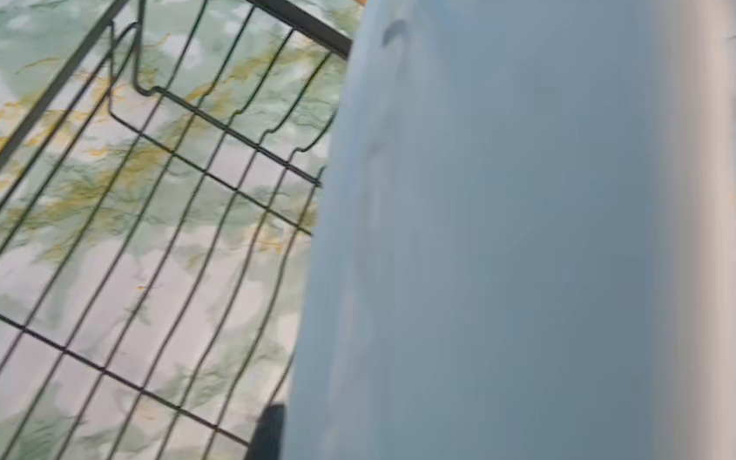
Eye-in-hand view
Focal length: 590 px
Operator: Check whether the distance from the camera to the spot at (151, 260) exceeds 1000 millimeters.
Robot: No.
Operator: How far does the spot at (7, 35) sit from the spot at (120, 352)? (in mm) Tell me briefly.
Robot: Just about 226 millimeters.
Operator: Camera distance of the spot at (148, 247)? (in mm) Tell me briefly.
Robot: 409 millimeters from the camera.
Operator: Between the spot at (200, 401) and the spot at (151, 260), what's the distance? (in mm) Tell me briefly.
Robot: Just about 92 millimeters.
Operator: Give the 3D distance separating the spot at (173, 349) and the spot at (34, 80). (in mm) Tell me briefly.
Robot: Around 204 millimeters.
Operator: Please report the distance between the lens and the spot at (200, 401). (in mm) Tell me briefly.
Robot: 408 millimeters.
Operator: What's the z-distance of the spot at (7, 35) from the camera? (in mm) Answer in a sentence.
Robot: It's 387 millimeters away.
